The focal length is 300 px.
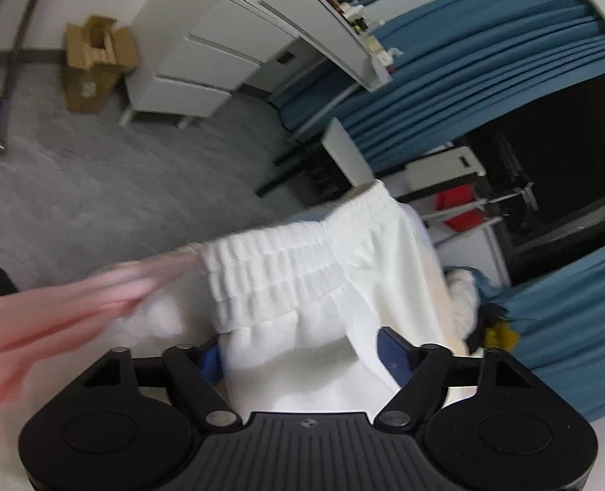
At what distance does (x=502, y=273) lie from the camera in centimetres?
157.7

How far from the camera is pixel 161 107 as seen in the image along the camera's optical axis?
0.951 meters

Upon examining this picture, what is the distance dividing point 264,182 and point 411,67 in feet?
3.892

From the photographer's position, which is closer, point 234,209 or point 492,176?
point 234,209

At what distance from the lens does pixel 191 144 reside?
1.237 meters

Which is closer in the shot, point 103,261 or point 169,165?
point 103,261

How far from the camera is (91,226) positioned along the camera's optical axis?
2.479 ft

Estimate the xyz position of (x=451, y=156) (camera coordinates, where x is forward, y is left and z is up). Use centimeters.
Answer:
(139.1, -77.2, 47.4)

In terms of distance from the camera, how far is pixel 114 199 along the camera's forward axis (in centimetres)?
85.2

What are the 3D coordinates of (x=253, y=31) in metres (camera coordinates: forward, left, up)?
(0.802, 0.165, 0.709)

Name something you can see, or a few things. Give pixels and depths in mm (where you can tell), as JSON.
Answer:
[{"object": "cardboard box", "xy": [95, 75], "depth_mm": 701}, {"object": "grey floor", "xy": [107, 191], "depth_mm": 839}, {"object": "blurred pink garment", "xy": [67, 306]}, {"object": "gathered waistband", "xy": [275, 262]}]

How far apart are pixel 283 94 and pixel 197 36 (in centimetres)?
131.0

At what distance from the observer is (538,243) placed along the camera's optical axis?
1523mm

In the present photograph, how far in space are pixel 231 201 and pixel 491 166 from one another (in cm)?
158.4

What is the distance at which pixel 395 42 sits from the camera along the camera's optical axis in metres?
1.563

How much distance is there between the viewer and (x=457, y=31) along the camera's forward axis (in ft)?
4.464

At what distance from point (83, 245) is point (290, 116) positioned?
5.427 feet

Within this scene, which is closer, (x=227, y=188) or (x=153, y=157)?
(x=153, y=157)
